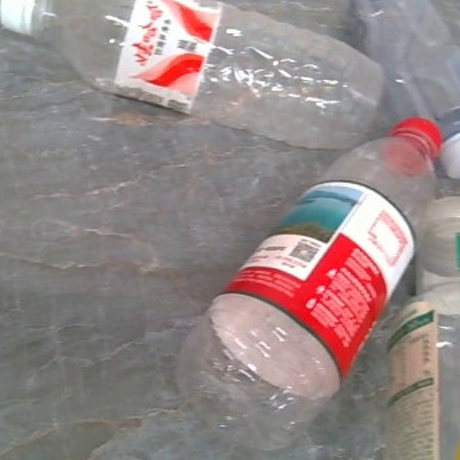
Which way, left or right in the image, would the red-and-white label near (196, 54) be shoved if the red-labelled bottle near (316, 294) were pushed straight into it?
left
Which would survive longer if the image were gradually cropped from the right: the red-labelled bottle near (316, 294) or the red-and-white label near (196, 54)?
the red-and-white label
